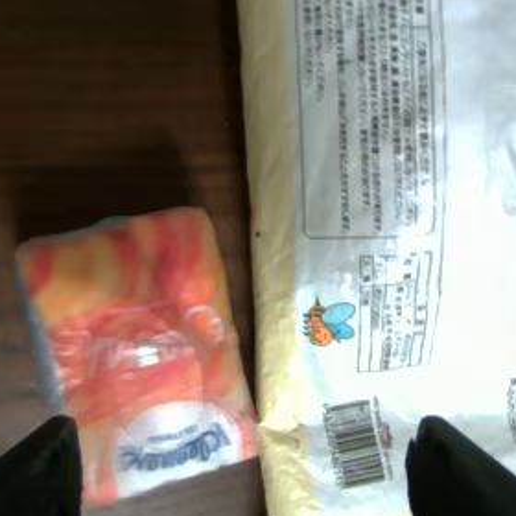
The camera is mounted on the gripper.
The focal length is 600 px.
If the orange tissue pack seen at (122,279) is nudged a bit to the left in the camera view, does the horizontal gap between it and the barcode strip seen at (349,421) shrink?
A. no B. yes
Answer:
A
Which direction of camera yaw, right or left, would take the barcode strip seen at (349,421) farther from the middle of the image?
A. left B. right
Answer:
A
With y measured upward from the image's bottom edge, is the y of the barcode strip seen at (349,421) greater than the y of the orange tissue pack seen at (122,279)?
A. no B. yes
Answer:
A
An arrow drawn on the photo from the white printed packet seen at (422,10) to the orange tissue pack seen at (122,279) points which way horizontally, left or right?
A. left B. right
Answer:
A
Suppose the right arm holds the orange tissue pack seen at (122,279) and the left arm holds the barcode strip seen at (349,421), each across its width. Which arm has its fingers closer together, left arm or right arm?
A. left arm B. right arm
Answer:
A
